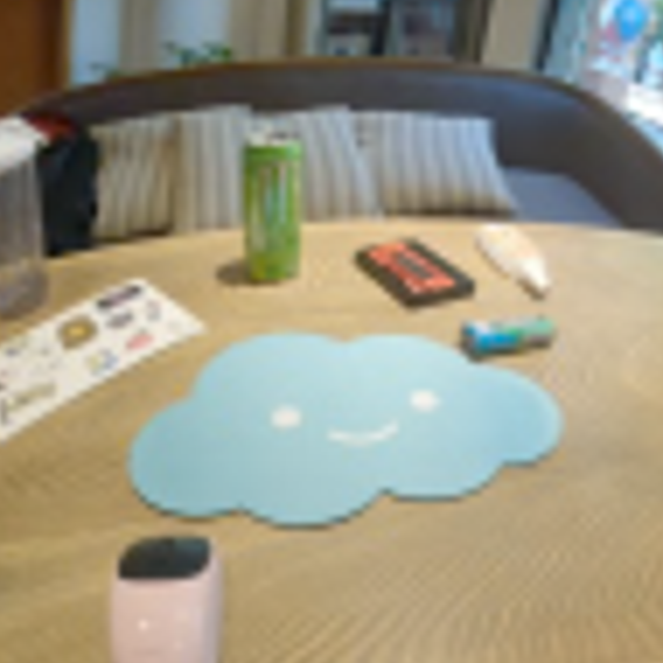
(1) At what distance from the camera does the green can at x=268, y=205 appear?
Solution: 23 inches
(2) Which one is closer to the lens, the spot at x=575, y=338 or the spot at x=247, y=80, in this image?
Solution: The spot at x=575, y=338
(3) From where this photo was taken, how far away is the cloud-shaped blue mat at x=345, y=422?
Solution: 17 inches
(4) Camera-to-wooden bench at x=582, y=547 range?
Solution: 13 inches
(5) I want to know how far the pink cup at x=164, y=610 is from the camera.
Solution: 11 inches
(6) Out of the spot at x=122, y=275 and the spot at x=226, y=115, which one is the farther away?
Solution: The spot at x=226, y=115
